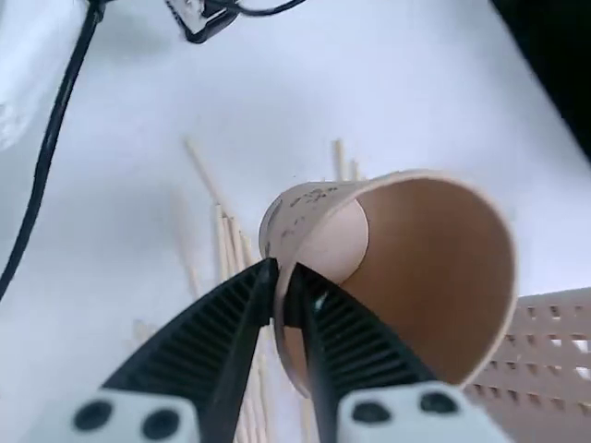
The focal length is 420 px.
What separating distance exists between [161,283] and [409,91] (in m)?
0.26

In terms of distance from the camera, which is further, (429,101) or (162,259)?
(429,101)

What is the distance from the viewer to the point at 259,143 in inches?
12.62

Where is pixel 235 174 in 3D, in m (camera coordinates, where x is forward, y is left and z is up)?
(0.310, 0.050, 0.035)

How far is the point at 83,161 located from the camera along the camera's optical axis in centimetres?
28.6

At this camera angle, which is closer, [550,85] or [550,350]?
[550,350]

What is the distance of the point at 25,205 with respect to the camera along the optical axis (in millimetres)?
271

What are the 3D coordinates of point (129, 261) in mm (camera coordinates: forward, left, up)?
(277, 115, -26)

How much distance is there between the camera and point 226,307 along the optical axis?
0.11 meters

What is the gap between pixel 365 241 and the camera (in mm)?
212

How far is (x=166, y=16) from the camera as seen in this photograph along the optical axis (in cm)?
32.8

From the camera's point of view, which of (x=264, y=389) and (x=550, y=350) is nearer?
(x=550, y=350)

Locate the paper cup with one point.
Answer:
(416, 267)

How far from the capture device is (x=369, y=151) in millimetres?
343

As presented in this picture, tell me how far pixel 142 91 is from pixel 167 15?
0.231 feet

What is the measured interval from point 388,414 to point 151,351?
53 millimetres

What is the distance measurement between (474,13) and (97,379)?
44.5cm

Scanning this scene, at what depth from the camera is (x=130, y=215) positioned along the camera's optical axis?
0.933 ft
